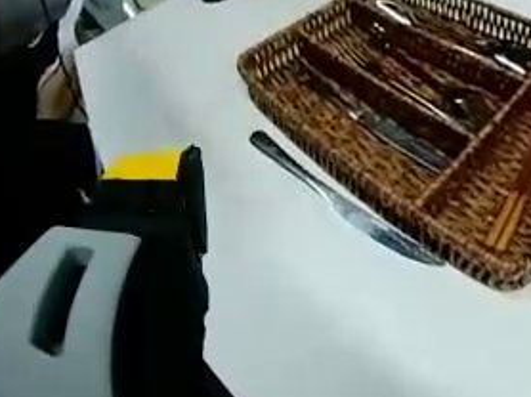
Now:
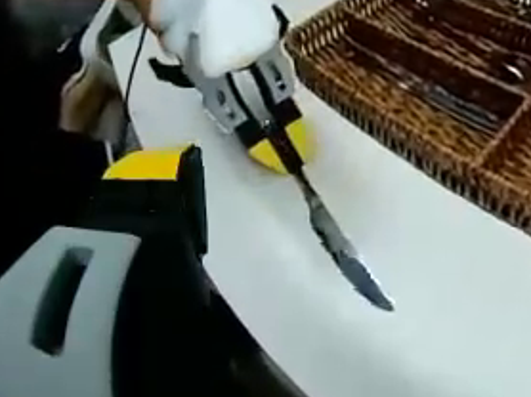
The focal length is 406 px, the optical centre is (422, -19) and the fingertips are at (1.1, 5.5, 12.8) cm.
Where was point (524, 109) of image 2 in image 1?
[469, 151]
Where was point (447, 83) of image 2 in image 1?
[397, 115]
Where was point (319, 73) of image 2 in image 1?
[269, 99]
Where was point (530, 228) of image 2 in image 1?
[469, 270]
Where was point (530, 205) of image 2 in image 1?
[467, 251]
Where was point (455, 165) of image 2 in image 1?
[395, 205]
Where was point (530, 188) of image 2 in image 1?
[470, 231]
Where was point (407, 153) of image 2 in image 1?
[351, 186]
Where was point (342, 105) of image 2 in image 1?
[292, 132]
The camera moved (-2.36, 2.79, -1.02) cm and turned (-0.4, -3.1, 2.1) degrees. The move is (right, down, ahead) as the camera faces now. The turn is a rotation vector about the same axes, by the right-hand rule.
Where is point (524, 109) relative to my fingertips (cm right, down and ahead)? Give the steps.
Match in image 1: (469, 151)
Lens distortion: too large to triangulate
Depth ≈ 30.3 cm
Right of the camera ≈ 8.1 cm
Down from the camera ≈ 10.2 cm
Offset = (right, down, depth) - fingertips = (8.1, 10.2, 30.3) - (1.1, 5.5, 12.8) = (7.0, 4.7, 17.5) cm
Between the fingers? no
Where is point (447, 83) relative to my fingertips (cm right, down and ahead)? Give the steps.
Match in image 1: (397, 115)
Lens distortion: too large to triangulate
Depth ≈ 38.2 cm
Right of the camera ≈ 2.5 cm
Down from the camera ≈ 9.8 cm
Offset = (right, down, depth) - fingertips = (2.5, 9.8, 38.2) - (1.1, 5.5, 12.8) = (1.4, 4.3, 25.4) cm
Between the fingers? no
